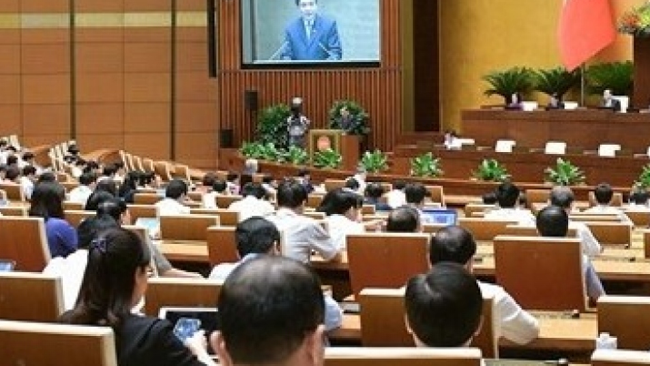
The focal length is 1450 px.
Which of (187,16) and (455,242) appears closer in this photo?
(455,242)

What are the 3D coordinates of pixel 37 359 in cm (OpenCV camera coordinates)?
(-73, 45, 379)

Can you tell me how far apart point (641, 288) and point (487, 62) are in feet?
45.8

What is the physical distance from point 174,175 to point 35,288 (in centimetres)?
1428

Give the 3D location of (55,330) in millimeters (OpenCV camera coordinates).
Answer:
(-681, 371, 3738)

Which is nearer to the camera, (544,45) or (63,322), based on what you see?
(63,322)

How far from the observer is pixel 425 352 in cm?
341

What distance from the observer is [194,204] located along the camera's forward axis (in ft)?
39.0

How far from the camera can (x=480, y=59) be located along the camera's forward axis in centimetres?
2160

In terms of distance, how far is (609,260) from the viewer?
7936 mm

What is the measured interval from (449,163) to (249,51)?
14.2ft

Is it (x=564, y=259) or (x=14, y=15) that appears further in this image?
(x=14, y=15)

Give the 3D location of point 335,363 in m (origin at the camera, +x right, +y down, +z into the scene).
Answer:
(0.02, 0.43, 3.46)

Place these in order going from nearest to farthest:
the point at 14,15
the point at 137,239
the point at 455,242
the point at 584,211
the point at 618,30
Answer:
1. the point at 137,239
2. the point at 455,242
3. the point at 584,211
4. the point at 618,30
5. the point at 14,15

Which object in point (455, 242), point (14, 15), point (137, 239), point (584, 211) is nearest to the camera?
point (137, 239)

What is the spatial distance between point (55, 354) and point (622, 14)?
17208 millimetres

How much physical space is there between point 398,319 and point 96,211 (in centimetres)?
414

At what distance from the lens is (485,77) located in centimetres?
2051

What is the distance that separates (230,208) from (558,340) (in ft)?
19.5

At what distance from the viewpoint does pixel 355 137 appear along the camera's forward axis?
788 inches

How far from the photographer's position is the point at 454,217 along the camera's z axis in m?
9.18

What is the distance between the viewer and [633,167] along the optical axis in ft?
55.3

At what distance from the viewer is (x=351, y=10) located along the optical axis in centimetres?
2117
